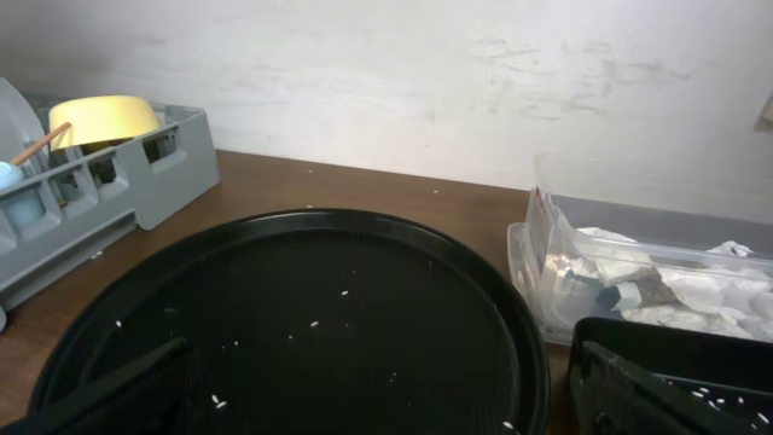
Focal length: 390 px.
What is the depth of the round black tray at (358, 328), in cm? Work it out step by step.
Physical size ≈ 35.8 cm
Opposite edges: (76, 320), (534, 322)
Apparent size = √((534 − 76)² + (322 − 320)²) = 458 px
Distance from the camera = focal length × physical size / apparent size = 390 × 35.8 / 458 = 30.5 cm
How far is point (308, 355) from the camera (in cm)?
30.0
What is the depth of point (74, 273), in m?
0.38
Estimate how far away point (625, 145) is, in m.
0.55
